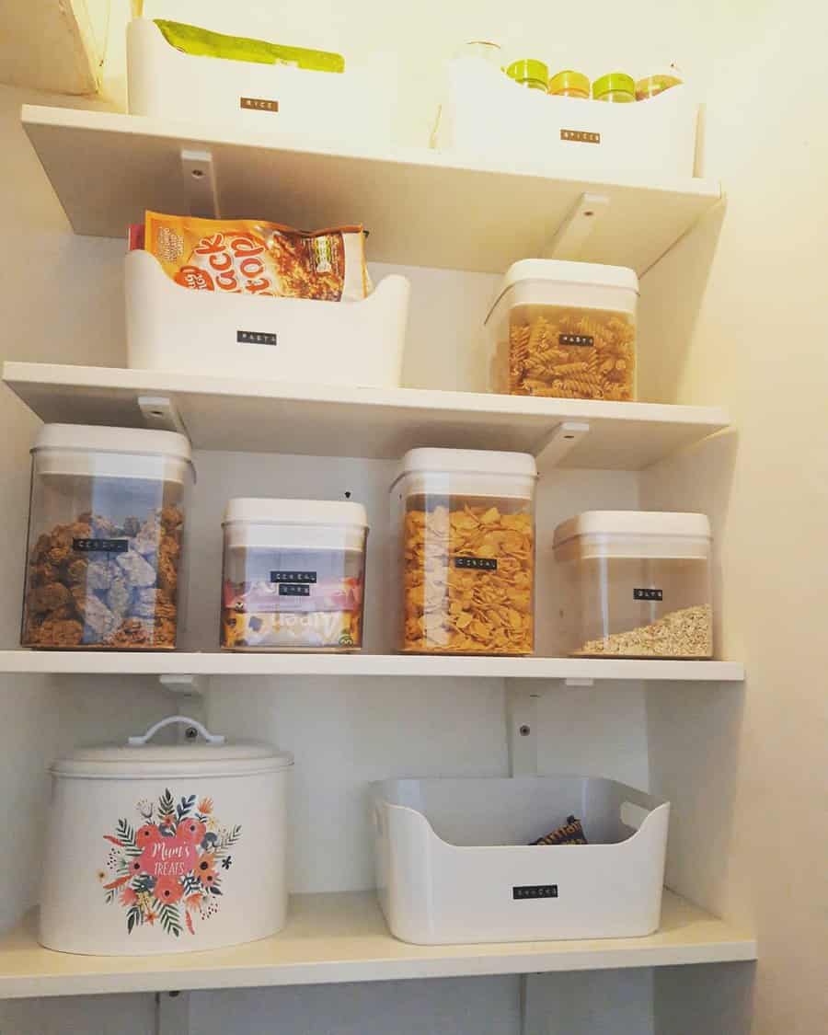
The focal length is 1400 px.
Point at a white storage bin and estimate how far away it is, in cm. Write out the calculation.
Pixel: (512, 876)
Edge pixels: (375, 855), (663, 861)
Span in pixels = √((663 − 375)² + (861 − 855)²) = 288 px
Actual span ≈ 32.5 cm
Distance = focal length × actual span / span in pixels = 1400 × 32.5 / 288 = 158.0 cm
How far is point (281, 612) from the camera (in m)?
1.58
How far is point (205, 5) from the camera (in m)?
1.86
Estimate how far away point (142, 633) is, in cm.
154.0
